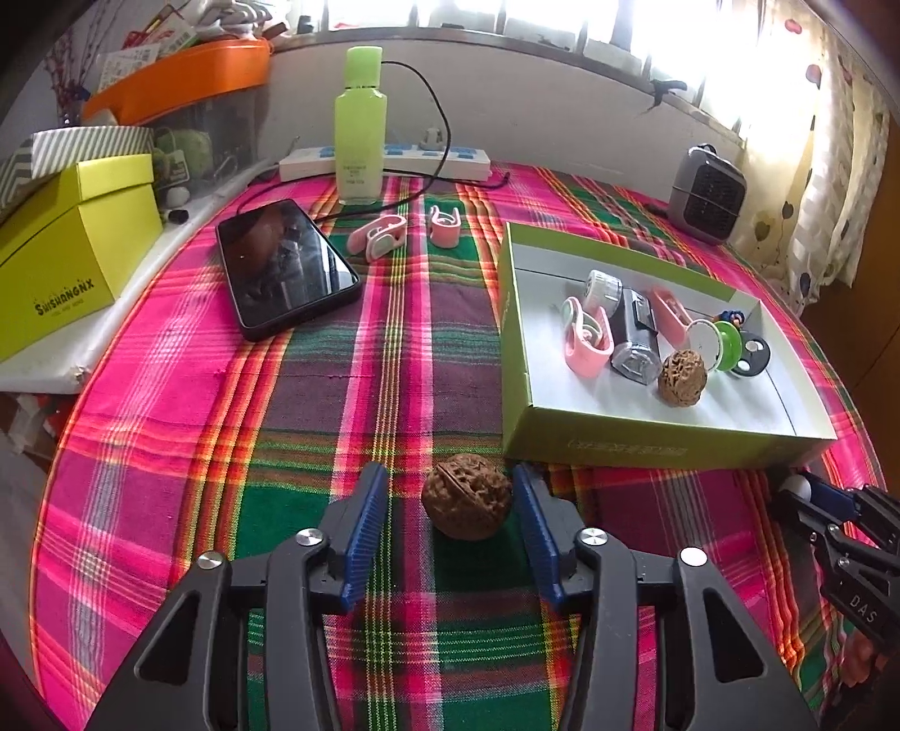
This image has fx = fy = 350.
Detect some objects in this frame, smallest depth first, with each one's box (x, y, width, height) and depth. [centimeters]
brown walnut: [422, 454, 90, 87], 10.3 cm
brown walnut: [658, 350, 49, 57], 14.7 cm
yellow-green shoe box: [498, 223, 337, 247], 16.0 cm
pink plastic clip: [562, 297, 52, 81], 17.2 cm
black smartphone: [216, 199, 145, 142], 19.0 cm
pink plastic clip: [648, 287, 46, 63], 19.2 cm
green plastic bottle: [334, 46, 53, 159], 21.7 cm
pink plastic clip: [347, 214, 60, 49], 21.9 cm
pink plastic clip: [426, 205, 35, 44], 22.7 cm
gray portable heater: [667, 144, 79, 101], 32.6 cm
white power strip: [279, 145, 211, 37], 34.1 cm

